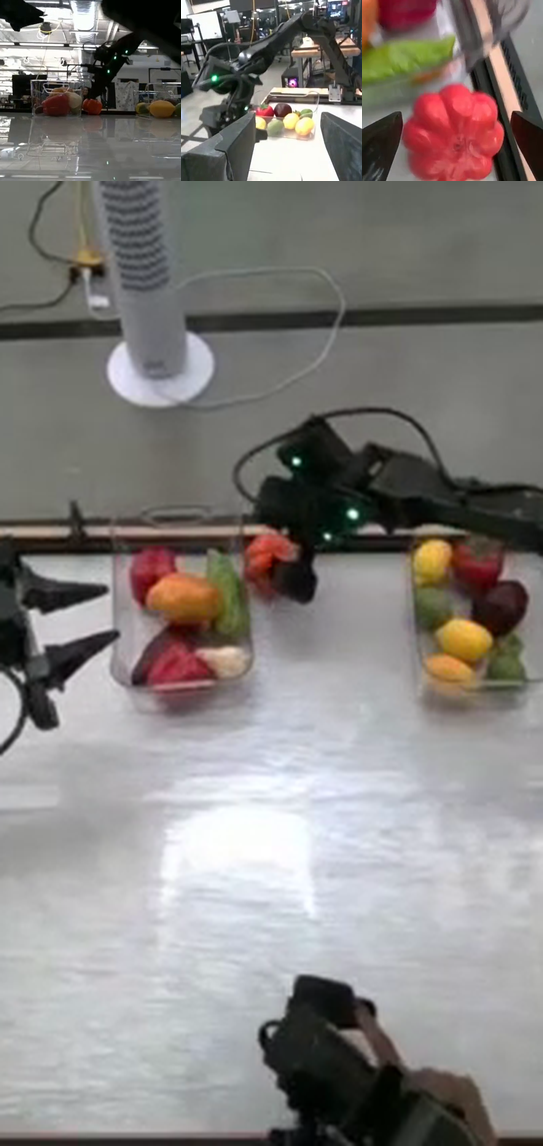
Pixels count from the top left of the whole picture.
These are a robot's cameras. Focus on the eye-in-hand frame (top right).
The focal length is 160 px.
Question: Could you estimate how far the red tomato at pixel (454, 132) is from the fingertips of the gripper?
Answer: My estimate: 0.011 metres.

